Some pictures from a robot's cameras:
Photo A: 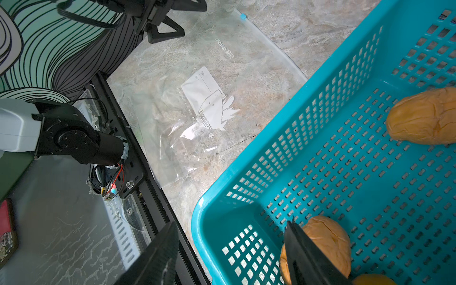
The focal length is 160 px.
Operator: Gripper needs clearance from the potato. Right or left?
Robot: left
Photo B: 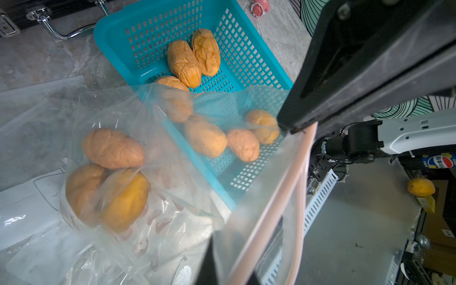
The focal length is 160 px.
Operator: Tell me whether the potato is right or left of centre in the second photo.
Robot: left
